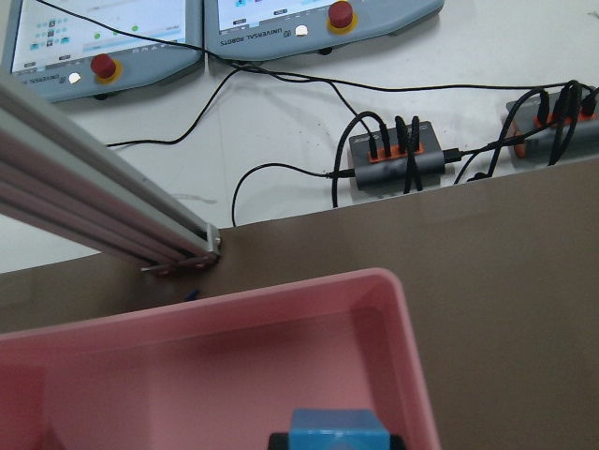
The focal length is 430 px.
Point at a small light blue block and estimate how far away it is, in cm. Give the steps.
Position in the image: (316, 428)
Opposite edges: (290, 429), (386, 429)
Apparent span = 386 - 290 = 96 px
Real span ≈ 3.3 cm
Distance = focal length · real span / apparent span = 430 · 3.3 / 96 = 14.8 cm
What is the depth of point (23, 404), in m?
0.338
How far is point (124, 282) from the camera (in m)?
0.397
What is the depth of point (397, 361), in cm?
32.5
